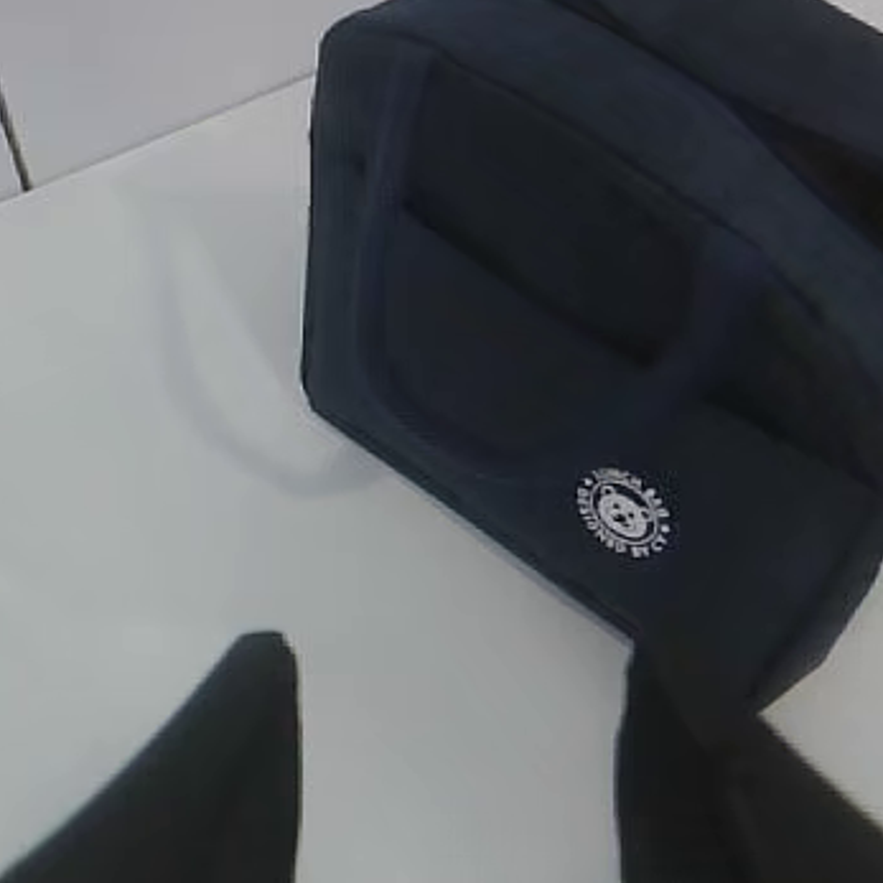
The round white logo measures 3 centimeters across.
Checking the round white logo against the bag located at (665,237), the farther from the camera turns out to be the round white logo.
